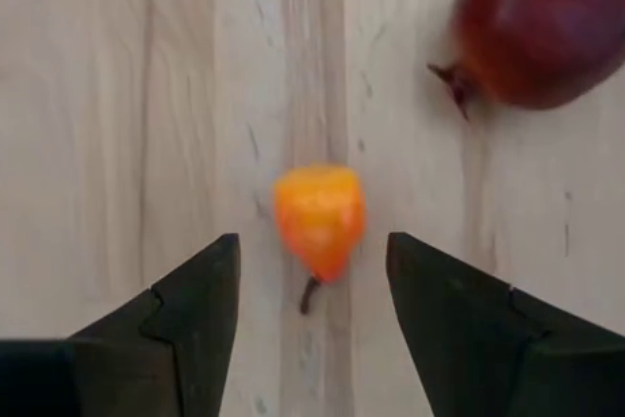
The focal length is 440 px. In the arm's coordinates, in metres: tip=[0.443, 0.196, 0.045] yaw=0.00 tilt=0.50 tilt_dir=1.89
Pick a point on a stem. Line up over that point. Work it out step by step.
Stem: at (309, 293)
Going straight down, the gripper lands at: (316, 245)
Gap right in the picture: about -0.004 m
Gap up in the picture: about -0.016 m
Picture right, in the arm's axes = (cos(yaw), sin(yaw)) = (cos(0.00), sin(0.00)) = (1.000, 0.000)
Picture up, in the arm's axes = (-sin(yaw), cos(yaw)) = (0.000, 1.000)
Move = gap right * picture right + gap up * picture up = -0.004 * (1.000, 0.000) + (-0.016) * (0.000, 1.000) = (-0.004, -0.016) m
New position = tip + move = (0.443, 0.196) + (-0.004, -0.016) = (0.439, 0.180) m
Length of the move = sqrt((-0.004)^2 + (-0.016)^2) = 0.016 m
Lined up before moving (within 0.02 m)? 0.016 < 0.02, so yes
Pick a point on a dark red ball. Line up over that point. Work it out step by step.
Dark red ball: at (545, 18)
Going straight down, the gripper lands at: (316, 245)
Gap right in the picture: about 0.057 m
Gap up in the picture: about 0.056 m
Picture right, in the arm's axes = (cos(yaw), sin(yaw)) = (cos(0.00), sin(0.00)) = (1.000, 0.000)
Picture up, in the arm's axes = (-sin(yaw), cos(yaw)) = (0.000, 1.000)
Move = gap right * picture right + gap up * picture up = 0.057 * (1.000, 0.000) + 0.056 * (0.000, 1.000) = (0.057, 0.056) m
New position = tip + move = (0.443, 0.196) + (0.057, 0.056) = (0.500, 0.252) m
Length of the move = sqrt(0.057^2 + 0.056^2) = 0.080 m
Lined up before moving (within 0.02 m)? 0.080 >= 0.02, so no
